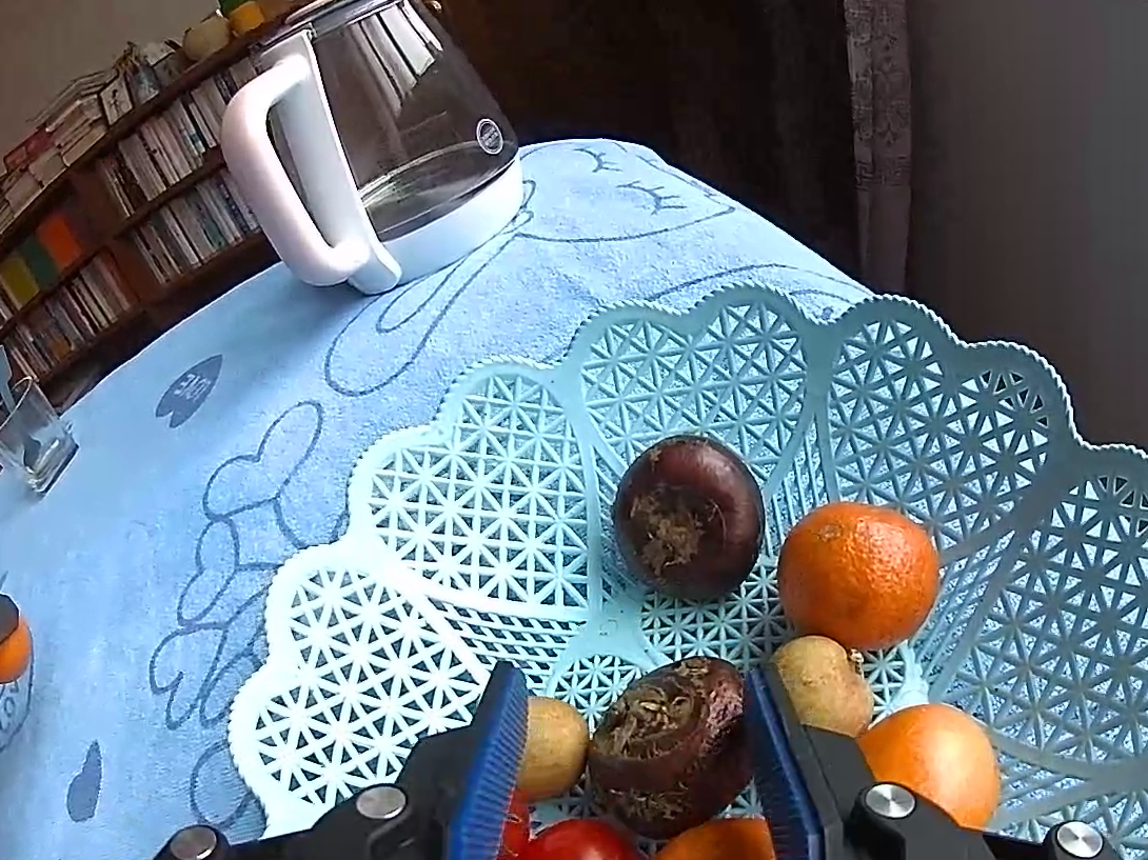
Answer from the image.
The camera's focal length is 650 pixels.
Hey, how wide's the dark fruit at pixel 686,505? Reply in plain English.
0.039 m, roughly.
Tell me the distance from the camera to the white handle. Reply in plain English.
Roughly 0.319 m.
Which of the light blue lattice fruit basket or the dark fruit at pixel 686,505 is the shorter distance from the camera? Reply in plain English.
The light blue lattice fruit basket.
